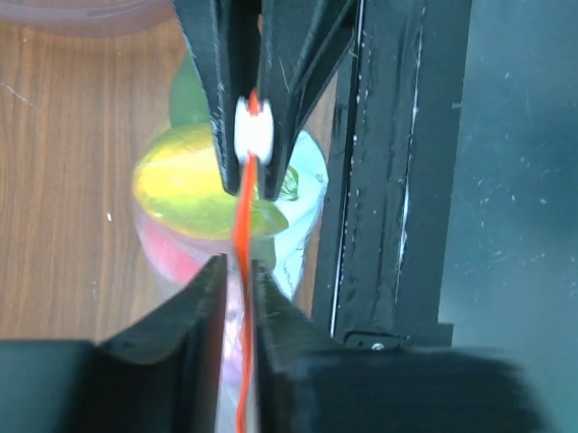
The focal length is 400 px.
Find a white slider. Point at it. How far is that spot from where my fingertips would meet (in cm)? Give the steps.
Where the fingertips would meet: pixel (237, 266), depth ≈ 14.8 cm
White slider: pixel (254, 128), depth ≈ 12.9 cm
Ahead = object depth - fingertip depth = 12.9 - 14.8 = -1.9 cm
Right of the fingertips ≈ 0.7 cm
Down from the fingertips ≈ -4.8 cm
Straight-line distance = √(ahead² + right² + down²) = √((-1.9)² + 0.7² + (-4.8)²) = 5.2 cm
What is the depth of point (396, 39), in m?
0.419
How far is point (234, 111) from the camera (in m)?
0.135
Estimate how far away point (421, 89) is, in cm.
41.8
